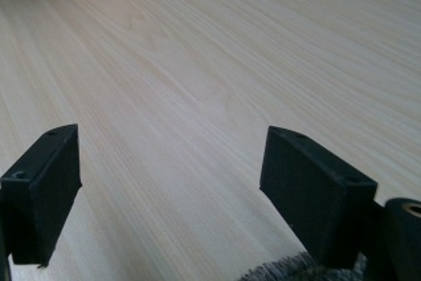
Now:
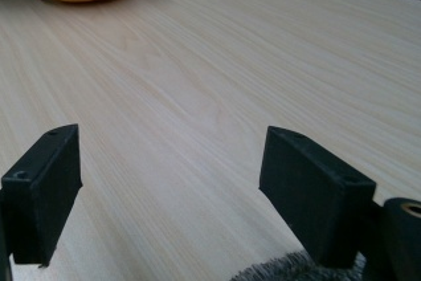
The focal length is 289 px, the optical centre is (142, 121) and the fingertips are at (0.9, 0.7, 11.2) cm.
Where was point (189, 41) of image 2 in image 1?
[198, 22]
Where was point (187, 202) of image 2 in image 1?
[194, 193]
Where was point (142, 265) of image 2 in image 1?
[145, 259]
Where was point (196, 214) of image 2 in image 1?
[203, 206]
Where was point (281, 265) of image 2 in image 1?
[295, 265]
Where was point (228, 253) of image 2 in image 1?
[236, 249]
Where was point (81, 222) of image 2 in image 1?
[81, 211]
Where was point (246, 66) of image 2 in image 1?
[258, 51]
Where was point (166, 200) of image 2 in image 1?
[171, 191]
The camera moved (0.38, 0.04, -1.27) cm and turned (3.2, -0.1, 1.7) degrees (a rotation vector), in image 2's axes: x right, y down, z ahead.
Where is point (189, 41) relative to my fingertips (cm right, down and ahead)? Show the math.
Match in image 1: (198, 22)
Lens distortion: small
With the camera's turn undone = (198, 22) rotated by (-3.2, 0.1, -1.7) degrees = (195, 38)
Disparity in x = 195 − 189 = 6 px, too small to triangulate
Depth ≈ 30.4 cm
Right of the camera = (x − centre x) × depth / focal length = (189 − 142) × 30.4 / 289 = 4.9 cm
Down from the camera = (y − centre y) × depth / focal length = (41 − 121) × 30.4 / 289 = -8.4 cm
From the fingertips = (right, down, depth) − fingertips = (4.9, -8.4, 30.4) − (0.9, 0.7, 11.2) = (4.0, -9.1, 19.2) cm
Between the fingers? no
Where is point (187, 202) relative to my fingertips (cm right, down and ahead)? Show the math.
Match in image 1: (194, 193)
Lens distortion: small
With the camera's turn undone = (194, 193) rotated by (-3.2, 0.1, -1.7) degrees = (198, 209)
Disparity in x = 198 − 187 = 11 px
Pixels from centre = 198 − 142 = 56 px
Depth = (focal length × move right − pixels from centre × move ahead) / disparity = (289 × 0.38 − 56 × (-1.27)) / 11 = (109.82 − (-71.12)) / 11 = 180.94 / 11 = 16.4 cm
Right of the camera = (x − centre x) × depth / focal length = (187 − 142) × 16.4 / 289 = 2.6 cm
Down from the camera = (y − centre y) × depth / focal length = (202 − 121) × 16.4 / 289 = 4.6 cm
From the fingertips = (right, down, depth) − fingertips = (2.6, 4.6, 16.4) − (0.9, 0.7, 11.2) = (1.7, 3.9, 5.2) cm
Between the fingers? no
